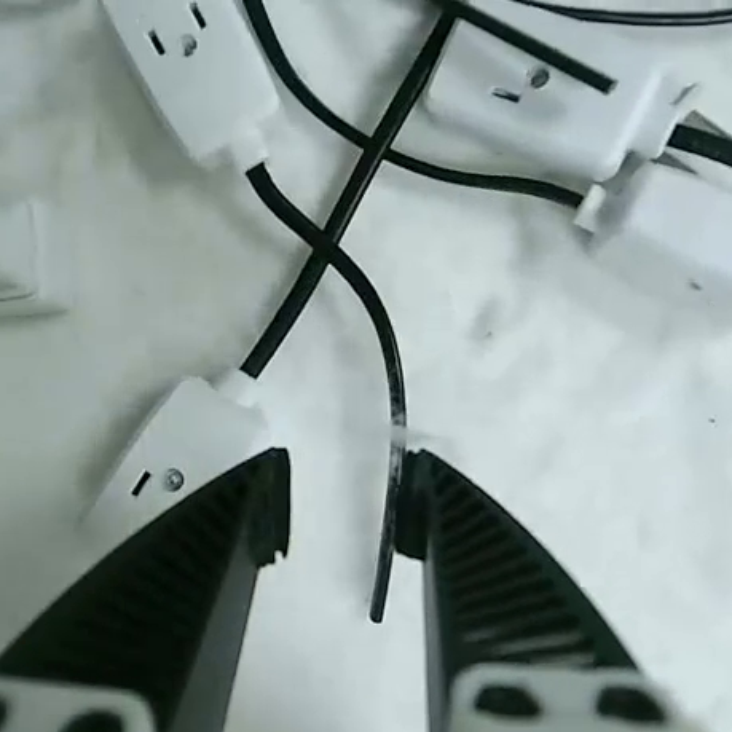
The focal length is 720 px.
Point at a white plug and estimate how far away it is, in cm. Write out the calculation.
Pixel: (490, 88)
Opposite edges: (447, 43), (667, 136)
Size in pixels = sqrt((667 - 447)^2 + (136 - 43)^2) = 239 px
Physical size ≈ 5.5 cm
Depth = focal length * physical size / size in pixels = 720 * 5.5 / 239 = 16.6 cm
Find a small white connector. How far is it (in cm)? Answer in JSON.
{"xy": [699, 246], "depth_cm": 16.0}
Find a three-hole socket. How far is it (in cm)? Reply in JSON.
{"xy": [188, 40], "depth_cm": 17.3}
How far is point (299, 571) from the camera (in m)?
0.20
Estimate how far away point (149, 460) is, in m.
0.18
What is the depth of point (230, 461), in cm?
18.0
